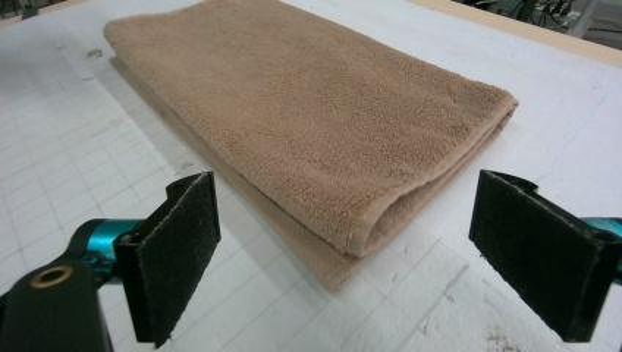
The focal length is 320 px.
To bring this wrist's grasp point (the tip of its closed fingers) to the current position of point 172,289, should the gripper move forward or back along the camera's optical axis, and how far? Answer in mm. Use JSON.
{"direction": "back", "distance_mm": 39}

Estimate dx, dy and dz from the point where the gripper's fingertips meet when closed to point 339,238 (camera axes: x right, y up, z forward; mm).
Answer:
(5, -24, 43)

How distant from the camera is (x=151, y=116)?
27.7cm

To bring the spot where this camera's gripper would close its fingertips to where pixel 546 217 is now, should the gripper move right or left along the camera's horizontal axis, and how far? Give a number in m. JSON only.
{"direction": "right", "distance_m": 0.045}

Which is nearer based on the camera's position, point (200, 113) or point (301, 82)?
point (200, 113)

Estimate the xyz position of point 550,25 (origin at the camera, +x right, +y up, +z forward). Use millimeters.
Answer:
(1165, 728, 1535)

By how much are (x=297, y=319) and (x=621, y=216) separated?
7.85 inches

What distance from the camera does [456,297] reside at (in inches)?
6.47

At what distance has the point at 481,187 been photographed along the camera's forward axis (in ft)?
0.31

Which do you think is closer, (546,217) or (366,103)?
(546,217)

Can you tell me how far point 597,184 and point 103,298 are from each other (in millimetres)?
308

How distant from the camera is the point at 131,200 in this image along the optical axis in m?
0.22

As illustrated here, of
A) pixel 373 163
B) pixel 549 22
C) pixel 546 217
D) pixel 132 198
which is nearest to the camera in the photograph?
pixel 546 217

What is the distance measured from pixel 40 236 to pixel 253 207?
0.14m

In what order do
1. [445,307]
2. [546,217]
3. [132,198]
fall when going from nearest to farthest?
1. [546,217]
2. [445,307]
3. [132,198]

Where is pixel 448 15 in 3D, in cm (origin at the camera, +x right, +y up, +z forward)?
(16.0, 18.6, 36.9)

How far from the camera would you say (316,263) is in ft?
0.57

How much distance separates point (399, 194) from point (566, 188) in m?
0.13

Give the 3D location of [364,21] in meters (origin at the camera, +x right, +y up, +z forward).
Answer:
(0.063, 0.180, 0.371)

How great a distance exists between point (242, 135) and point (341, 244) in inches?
4.00

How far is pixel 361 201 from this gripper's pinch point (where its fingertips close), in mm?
44

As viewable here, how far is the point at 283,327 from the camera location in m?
0.16

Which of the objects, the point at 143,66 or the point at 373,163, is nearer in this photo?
the point at 373,163

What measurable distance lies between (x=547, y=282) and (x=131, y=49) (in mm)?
346

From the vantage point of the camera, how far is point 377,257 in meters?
0.18

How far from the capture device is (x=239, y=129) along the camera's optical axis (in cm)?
21.6

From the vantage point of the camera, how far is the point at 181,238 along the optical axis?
78 mm
